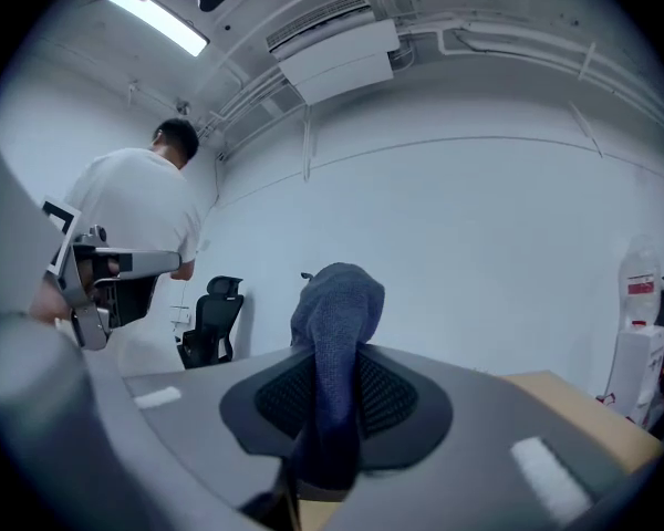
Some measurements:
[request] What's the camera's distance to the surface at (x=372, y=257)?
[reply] roughly 100.5 centimetres
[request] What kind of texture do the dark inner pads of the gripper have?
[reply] They have a fine grid-like, bumpy texture.
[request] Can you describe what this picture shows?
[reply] A gripper holds a dark blue cloth in a white-walled room, with a person in a white shirt facing away and a black office chair in the background.
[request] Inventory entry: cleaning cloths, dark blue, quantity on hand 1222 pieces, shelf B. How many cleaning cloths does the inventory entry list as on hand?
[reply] The entry lists 1222 pieces on hand.
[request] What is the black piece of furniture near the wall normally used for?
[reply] Sitting on
